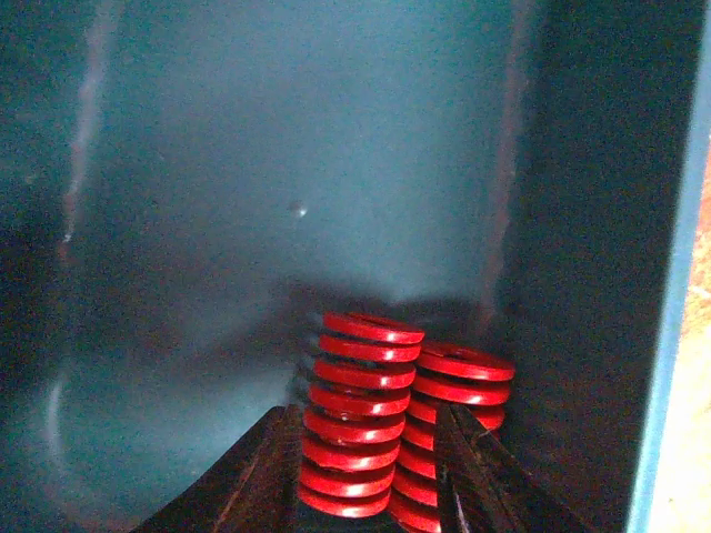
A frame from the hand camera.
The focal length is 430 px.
In terms of distance to the camera, between the surface at (247,307) and the surface at (600,287) the larger belongs to the surface at (247,307).
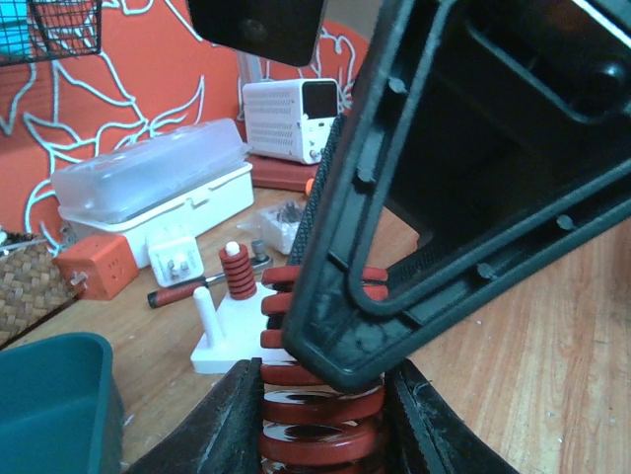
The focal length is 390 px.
In terms of distance to the camera, between the surface at (100,387) and the surface at (185,374) the larger belongs to the surface at (185,374).
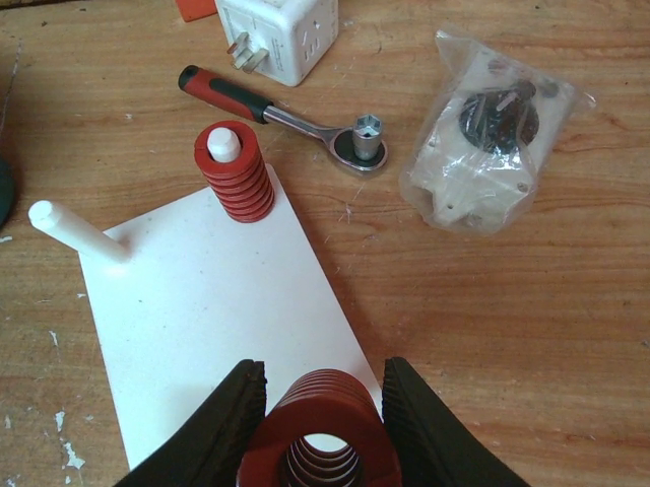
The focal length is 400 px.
In terms of distance to the camera, between the surface at (190,451) and the surface at (258,17) the larger belongs to the surface at (258,17).
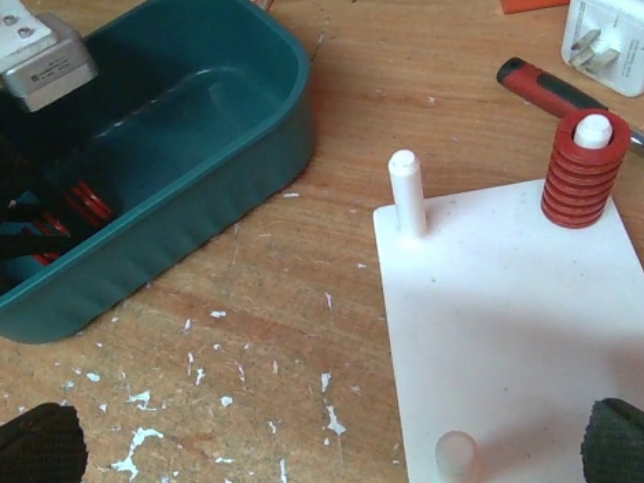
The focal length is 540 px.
In terms of distance to the camera, between the surface at (309,194) and the surface at (44,320) the larger belongs to the surface at (309,194).
